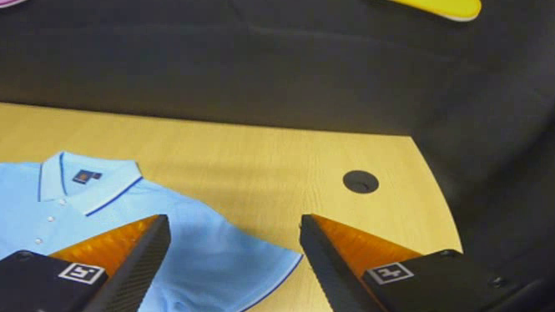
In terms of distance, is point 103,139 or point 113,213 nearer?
point 113,213

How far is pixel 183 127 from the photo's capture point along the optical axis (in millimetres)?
419

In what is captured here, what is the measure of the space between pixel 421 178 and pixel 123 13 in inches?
22.26

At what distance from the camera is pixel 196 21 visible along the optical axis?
25.7 cm

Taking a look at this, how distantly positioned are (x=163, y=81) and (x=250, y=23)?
6.72 inches

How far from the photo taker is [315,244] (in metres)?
0.13

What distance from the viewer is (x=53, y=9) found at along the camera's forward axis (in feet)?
0.58

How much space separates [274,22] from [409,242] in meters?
0.39

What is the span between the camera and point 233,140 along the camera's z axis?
41.7 centimetres

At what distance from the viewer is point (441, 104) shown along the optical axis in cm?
41.2

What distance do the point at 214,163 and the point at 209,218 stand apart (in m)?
0.11

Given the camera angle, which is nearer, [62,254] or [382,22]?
[62,254]

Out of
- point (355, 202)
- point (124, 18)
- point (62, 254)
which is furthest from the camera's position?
point (355, 202)

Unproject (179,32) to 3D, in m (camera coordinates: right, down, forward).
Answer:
(-0.121, -0.178, 0.267)

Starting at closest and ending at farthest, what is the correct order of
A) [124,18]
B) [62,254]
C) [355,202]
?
1. [62,254]
2. [124,18]
3. [355,202]

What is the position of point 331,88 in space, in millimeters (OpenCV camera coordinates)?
(88, -115, 376)

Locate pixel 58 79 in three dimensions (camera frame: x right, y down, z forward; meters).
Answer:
(-0.392, -0.148, 0.304)

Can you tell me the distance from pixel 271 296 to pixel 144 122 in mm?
384

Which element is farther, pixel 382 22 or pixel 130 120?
pixel 130 120

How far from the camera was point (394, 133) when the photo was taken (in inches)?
19.22

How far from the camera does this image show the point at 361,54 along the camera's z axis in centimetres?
31.8

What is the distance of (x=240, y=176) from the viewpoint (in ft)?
1.19

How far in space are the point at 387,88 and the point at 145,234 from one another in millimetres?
406
